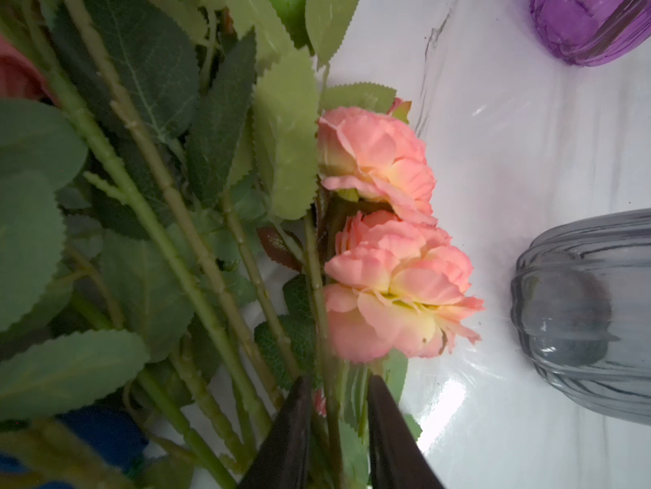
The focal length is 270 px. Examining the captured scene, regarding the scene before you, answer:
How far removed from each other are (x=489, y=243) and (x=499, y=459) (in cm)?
11.7

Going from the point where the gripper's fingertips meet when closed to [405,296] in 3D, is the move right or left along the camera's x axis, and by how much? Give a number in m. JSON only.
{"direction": "right", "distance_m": 0.022}

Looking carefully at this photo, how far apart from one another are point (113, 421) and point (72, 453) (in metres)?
0.03

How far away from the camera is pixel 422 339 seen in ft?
0.30

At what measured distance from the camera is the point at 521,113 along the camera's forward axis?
8.07 inches

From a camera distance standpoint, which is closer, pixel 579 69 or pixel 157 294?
pixel 157 294

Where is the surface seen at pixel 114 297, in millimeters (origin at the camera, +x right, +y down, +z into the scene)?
(-73, 17, 101)

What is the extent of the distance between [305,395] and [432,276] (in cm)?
5.4

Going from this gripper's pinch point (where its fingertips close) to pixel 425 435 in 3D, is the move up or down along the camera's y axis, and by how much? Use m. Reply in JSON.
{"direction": "down", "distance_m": 0.046}

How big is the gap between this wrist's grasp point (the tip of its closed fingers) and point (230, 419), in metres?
0.06

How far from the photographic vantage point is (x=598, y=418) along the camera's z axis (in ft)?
0.56

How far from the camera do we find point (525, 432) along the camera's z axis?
0.16 meters

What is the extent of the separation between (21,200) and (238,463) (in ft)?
0.34

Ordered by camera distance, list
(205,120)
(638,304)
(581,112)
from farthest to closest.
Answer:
(581,112) → (638,304) → (205,120)

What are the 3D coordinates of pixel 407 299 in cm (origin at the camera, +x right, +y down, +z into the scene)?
(2.8, 1.7, 9.3)

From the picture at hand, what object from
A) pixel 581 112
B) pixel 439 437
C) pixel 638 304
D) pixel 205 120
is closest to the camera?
pixel 205 120

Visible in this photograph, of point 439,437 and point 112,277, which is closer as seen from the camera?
point 112,277

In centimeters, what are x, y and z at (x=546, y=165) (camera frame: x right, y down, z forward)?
(17.2, -5.7, 20.1)

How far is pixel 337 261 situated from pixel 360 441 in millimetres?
66

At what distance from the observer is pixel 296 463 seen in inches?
2.75

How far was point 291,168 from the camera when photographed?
0.281 ft

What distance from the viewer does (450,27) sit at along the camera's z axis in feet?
0.67

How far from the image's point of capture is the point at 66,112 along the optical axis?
95 millimetres

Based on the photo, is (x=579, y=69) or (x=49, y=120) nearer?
(x=49, y=120)

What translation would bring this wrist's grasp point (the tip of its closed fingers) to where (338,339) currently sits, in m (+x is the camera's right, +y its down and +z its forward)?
(-0.001, -0.017, 0.001)

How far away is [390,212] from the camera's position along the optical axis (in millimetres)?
101

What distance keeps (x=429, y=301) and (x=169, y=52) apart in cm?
11.9
